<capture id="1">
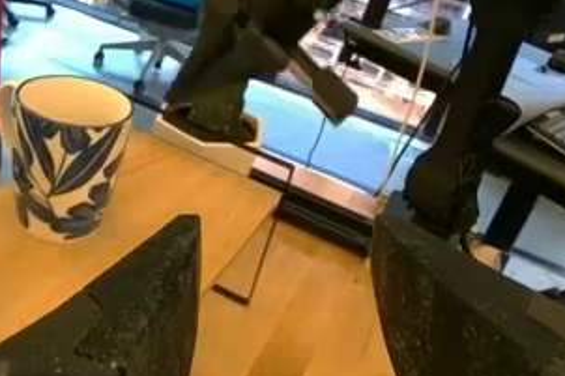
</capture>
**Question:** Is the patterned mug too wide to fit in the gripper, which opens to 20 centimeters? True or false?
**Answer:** False

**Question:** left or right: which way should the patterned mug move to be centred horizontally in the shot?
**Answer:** Right

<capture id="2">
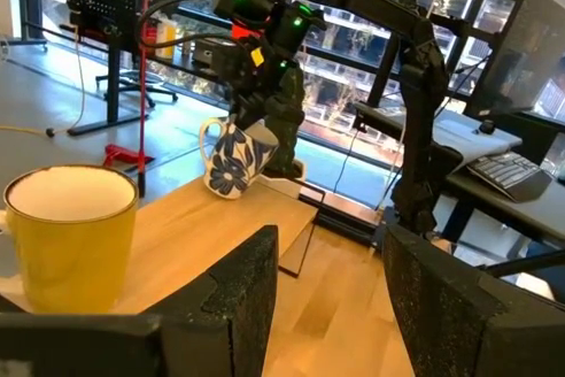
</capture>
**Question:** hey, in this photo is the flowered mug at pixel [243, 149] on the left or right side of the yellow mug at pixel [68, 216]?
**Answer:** Right

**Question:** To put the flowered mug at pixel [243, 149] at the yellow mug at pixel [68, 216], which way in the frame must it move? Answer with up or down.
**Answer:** Down

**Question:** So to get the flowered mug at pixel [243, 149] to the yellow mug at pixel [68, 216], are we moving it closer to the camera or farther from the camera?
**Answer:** Closer

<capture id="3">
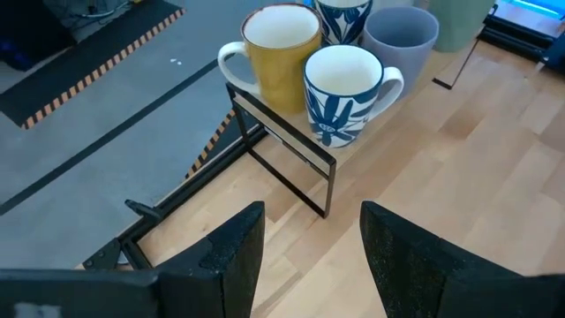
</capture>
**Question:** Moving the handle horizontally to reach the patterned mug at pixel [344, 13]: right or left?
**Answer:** Right

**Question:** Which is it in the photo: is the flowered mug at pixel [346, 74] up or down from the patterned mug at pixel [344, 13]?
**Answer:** Down

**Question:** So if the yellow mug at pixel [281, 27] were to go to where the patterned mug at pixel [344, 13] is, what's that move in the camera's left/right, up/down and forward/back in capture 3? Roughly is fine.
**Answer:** 9 centimeters to the right, 5 centimeters up, 6 centimeters forward

